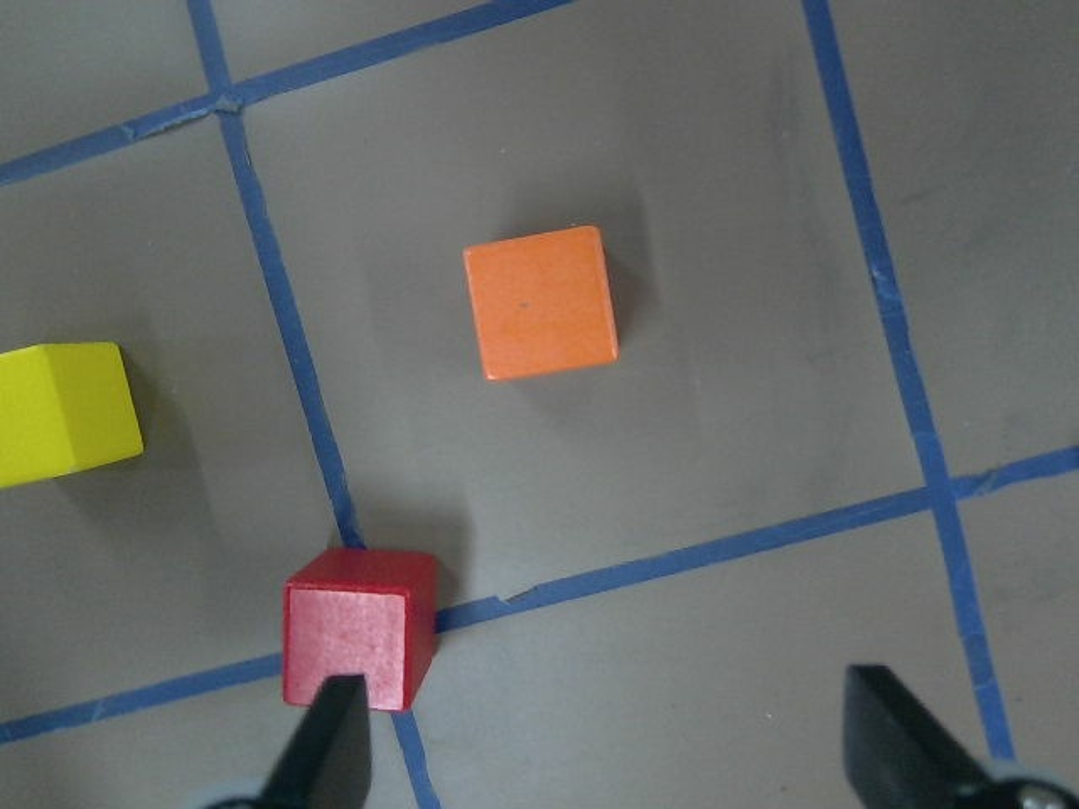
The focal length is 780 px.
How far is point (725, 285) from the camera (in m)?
0.321
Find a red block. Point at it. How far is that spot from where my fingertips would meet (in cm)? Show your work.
Where the fingertips would meet: pixel (600, 686), depth ≈ 16.0 cm
Red block: pixel (358, 605), depth ≈ 29.2 cm
Forward = object depth - fingertip depth = 29.2 - 16.0 = 13.2 cm
Right of the fingertips ≈ -8.1 cm
Down from the fingertips ≈ 1.7 cm
Distance = √(forward² + right² + down²) = √(13.2² + (-8.1)² + 1.7²) = 15.6 cm
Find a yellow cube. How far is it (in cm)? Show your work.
Location: (69, 420)
Edges: (47, 345), (72, 471)
Size in the image = √((72 - 47)² + (471 - 345)²) = 128 px
Real size ≈ 4.8 cm
Distance from the camera = focal length × real size / size in the image = 780 × 4.8 / 128 = 29.2 cm
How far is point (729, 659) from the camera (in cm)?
33.5
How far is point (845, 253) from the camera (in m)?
0.317
